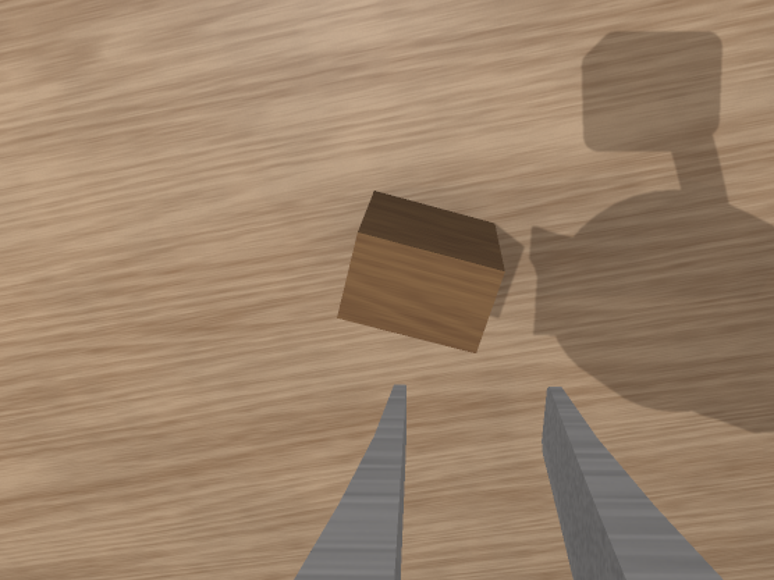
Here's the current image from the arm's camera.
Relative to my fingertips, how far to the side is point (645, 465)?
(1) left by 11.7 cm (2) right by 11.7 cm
2
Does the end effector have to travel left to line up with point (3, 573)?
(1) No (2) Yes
2
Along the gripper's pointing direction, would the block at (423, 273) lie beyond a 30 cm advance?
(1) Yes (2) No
2
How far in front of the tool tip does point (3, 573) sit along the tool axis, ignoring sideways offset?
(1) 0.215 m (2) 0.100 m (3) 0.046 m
1
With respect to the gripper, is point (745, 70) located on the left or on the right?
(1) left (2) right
2
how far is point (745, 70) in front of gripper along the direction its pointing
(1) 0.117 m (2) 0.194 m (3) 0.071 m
2
